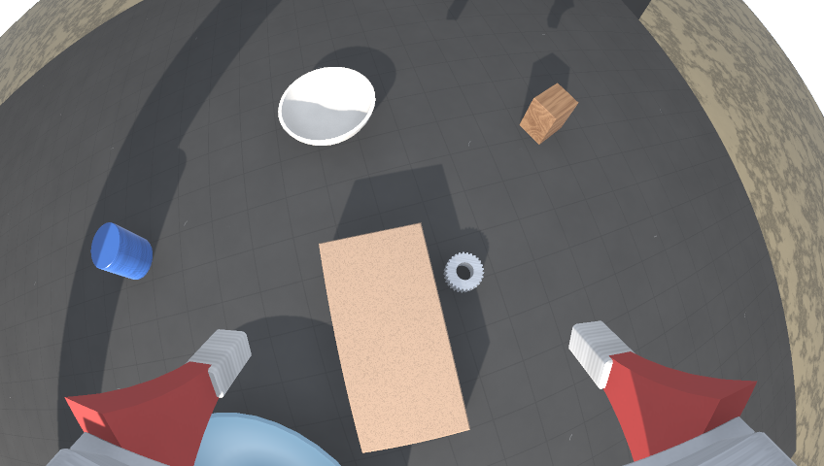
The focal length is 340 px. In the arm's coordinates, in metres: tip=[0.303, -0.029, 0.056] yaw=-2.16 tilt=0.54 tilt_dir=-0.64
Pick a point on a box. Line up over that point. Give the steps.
Box: pixel (393, 339)
Going straight down, the gripper lands at: (403, 341)
Offset right in the picture ≈ -0.007 m
Offset up in the picture ≈ 0.001 m
Picture right, in the arm's axes = (cos(yaw), sin(yaw)) = (cos(-2.16), sin(-2.16)) = (-0.556, -0.831)
Picture up, in the arm's axes = (-sin(yaw), cos(yaw)) = (0.831, -0.556)
Move = offset right · picture right + offset up · picture up = -0.007 · (-0.556, -0.831) + 0.001 · (0.831, -0.556) = (0.005, 0.005) m
Goal = tip + move = (0.303, -0.029) + (0.005, 0.005) = (0.308, -0.024) m
Length of the move = √(0.005² + 0.005²) = 0.007 m
Lined up already (within 0.02 m)? 0.007 < 0.02, so yes
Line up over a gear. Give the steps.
Gear: pixel (467, 263)
Going straight down, the gripper lands at: (403, 341)
Offset right in the picture ≈ 0.048 m
Offset up in the picture ≈ 0.055 m
Picture right, in the arm's axes = (cos(yaw), sin(yaw)) = (cos(-2.16), sin(-2.16)) = (-0.556, -0.831)
Picture up, in the arm's axes = (-sin(yaw), cos(yaw)) = (0.831, -0.556)
Move = offset right · picture right + offset up · picture up = 0.048 · (-0.556, -0.831) + 0.055 · (0.831, -0.556) = (0.019, -0.070) m
Goal = tip + move = (0.303, -0.029) + (0.019, -0.070) = (0.322, -0.099) m
Length of the move = √(0.019² + (-0.070)²) = 0.073 m
Lined up already (within 0.02 m)? 0.073 ≥ 0.02, so no
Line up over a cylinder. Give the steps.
Cylinder: pixel (120, 251)
Going straight down, the gripper lands at: (403, 341)
Offset right in the picture ≈ -0.231 m
Offset up in the picture ≈ 0.055 m
Picture right, in the arm's axes = (cos(yaw), sin(yaw)) = (cos(-2.16), sin(-2.16)) = (-0.556, -0.831)
Picture up, in the arm's axes = (-sin(yaw), cos(yaw)) = (0.831, -0.556)
Move = offset right · picture right + offset up · picture up = -0.231 · (-0.556, -0.831) + 0.055 · (0.831, -0.556) = (0.174, 0.161) m
Goal = tip + move = (0.303, -0.029) + (0.174, 0.161) = (0.477, 0.132) m
Length of the move = √(0.174² + 0.161²) = 0.237 m
Lined up already (within 0.02 m)? 0.237 ≥ 0.02, so no
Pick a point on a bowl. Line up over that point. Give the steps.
Bowl: pixel (326, 106)
Going straight down, the gripper lands at: (403, 341)
Offset right in the picture ≈ -0.068 m
Offset up in the picture ≈ 0.205 m
Picture right, in the arm's axes = (cos(yaw), sin(yaw)) = (cos(-2.16), sin(-2.16)) = (-0.556, -0.831)
Picture up, in the arm's axes = (-sin(yaw), cos(yaw)) = (0.831, -0.556)
Move = offset right · picture right + offset up · picture up = -0.068 · (-0.556, -0.831) + 0.205 · (0.831, -0.556) = (0.208, -0.057) m
Goal = tip + move = (0.303, -0.029) + (0.208, -0.057) = (0.511, -0.086) m
Length of the move = √(0.208² + (-0.057)²) = 0.216 m
Lined up already (within 0.02 m)? 0.216 ≥ 0.02, so no
